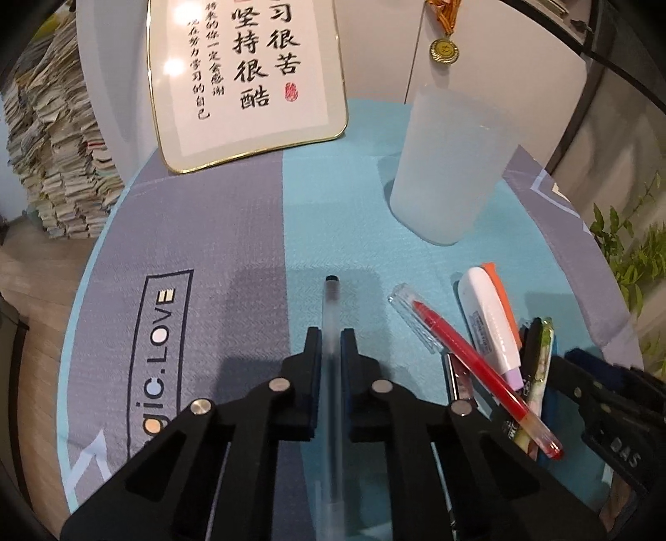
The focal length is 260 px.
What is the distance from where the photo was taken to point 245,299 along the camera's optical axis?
0.142 meters

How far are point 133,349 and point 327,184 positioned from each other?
19.0 cm

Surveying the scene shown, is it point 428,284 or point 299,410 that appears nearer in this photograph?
point 299,410

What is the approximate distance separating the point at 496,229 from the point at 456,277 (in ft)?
0.266

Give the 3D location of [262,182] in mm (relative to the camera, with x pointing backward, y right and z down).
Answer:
(-201, -61, -75)

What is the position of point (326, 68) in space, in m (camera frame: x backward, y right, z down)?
(-0.199, -0.007, -0.207)

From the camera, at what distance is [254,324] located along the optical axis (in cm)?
13.4

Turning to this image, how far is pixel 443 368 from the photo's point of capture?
0.413ft

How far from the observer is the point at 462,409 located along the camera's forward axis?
6.4 centimetres

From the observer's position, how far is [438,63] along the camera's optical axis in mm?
384

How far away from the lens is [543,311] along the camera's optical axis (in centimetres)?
14.9

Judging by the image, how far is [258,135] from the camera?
213mm

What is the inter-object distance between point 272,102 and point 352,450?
27.6 cm

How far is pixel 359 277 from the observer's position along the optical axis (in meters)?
0.157

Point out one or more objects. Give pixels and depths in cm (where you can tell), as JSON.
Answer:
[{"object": "medal", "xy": [444, 49]}, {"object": "framed calligraphy plaque", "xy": [250, 79], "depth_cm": 18.1}, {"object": "white-and-lilac correction tape", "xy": [495, 325], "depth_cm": 11.8}, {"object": "red pen", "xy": [479, 358], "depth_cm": 11.1}, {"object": "frosted clear pen", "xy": [332, 308]}, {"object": "frosted plastic cup", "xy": [448, 167], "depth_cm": 12.8}]

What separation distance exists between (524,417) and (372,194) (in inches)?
7.47

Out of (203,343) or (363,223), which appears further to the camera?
(363,223)

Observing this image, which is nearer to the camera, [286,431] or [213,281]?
[286,431]
